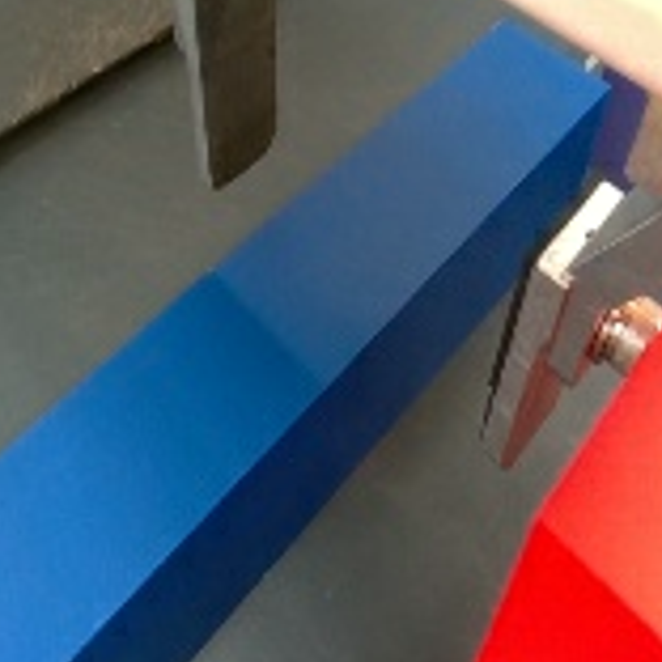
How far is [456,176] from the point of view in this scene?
17.2cm

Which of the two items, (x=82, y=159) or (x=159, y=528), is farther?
(x=82, y=159)

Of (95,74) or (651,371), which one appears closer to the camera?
(651,371)

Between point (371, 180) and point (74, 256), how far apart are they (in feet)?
0.319

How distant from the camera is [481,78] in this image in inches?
7.61

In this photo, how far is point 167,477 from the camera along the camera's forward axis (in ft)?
0.413

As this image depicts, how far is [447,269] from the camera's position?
0.159 metres

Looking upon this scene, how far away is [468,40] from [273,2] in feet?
0.389

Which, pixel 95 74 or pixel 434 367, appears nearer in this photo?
pixel 434 367

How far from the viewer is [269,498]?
0.139m

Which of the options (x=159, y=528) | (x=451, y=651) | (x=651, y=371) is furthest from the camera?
(x=451, y=651)

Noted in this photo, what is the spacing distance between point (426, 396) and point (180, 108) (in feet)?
0.413

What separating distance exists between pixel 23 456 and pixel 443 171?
0.363 feet

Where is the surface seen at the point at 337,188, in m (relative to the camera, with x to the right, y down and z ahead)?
(0.002, -0.026, 0.168)

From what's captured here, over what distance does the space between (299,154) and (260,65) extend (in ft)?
0.168

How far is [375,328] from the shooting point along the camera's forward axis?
0.146 metres

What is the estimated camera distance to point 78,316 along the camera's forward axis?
194 mm

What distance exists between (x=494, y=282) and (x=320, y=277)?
61mm

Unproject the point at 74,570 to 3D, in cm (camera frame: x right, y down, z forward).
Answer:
(-4.6, 3.2, 11.6)

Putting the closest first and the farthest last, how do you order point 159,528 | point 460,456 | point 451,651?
point 159,528
point 451,651
point 460,456

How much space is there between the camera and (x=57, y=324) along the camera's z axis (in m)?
0.192

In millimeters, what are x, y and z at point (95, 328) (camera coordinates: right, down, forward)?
(-68, 0, 192)

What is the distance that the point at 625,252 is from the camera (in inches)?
4.24
